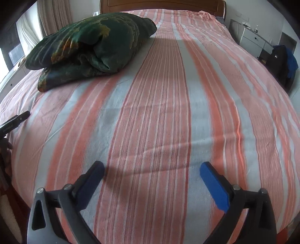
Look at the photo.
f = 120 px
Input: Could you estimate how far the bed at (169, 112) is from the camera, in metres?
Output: Looks like 0.132 m.
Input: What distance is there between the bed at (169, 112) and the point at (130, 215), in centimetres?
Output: 11.4 cm or so.
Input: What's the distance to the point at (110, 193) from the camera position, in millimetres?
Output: Depth: 88 mm.
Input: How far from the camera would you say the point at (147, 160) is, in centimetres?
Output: It's 10.4 cm away.
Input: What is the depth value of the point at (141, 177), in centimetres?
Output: 9.6 cm from the camera.
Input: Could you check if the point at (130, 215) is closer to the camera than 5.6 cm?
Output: no
